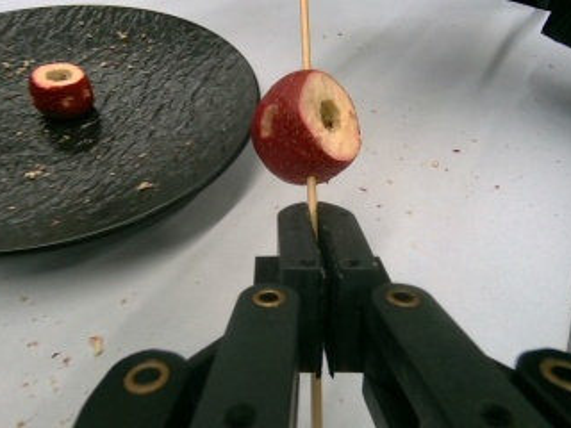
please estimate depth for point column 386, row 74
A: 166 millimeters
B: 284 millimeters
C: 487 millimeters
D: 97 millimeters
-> B
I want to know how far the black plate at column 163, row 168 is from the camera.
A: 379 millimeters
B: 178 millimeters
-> B
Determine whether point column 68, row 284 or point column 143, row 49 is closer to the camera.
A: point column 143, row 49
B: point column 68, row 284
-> B
